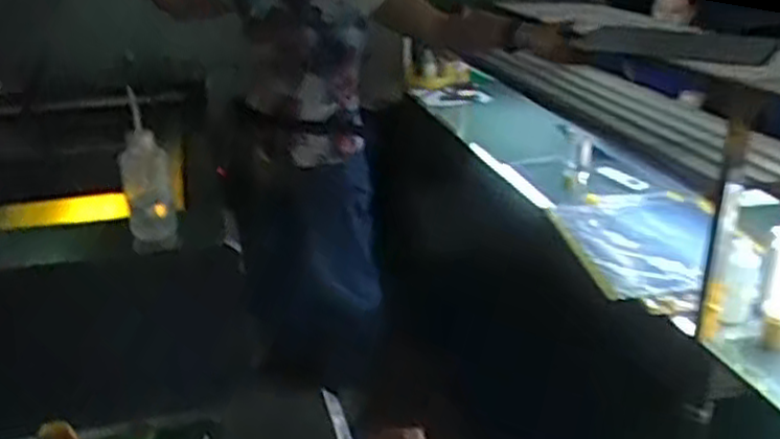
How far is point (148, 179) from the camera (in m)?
1.196
